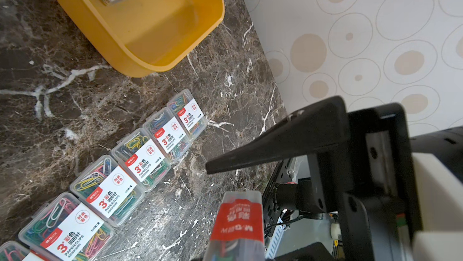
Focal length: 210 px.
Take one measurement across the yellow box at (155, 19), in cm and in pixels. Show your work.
Actual size ≈ 22.2 cm
Opposite edges: (71, 19), (223, 19)
Size in the image = 223 − 71 = 152 px
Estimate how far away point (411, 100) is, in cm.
58.4
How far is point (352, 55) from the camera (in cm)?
58.4
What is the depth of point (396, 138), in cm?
9.9
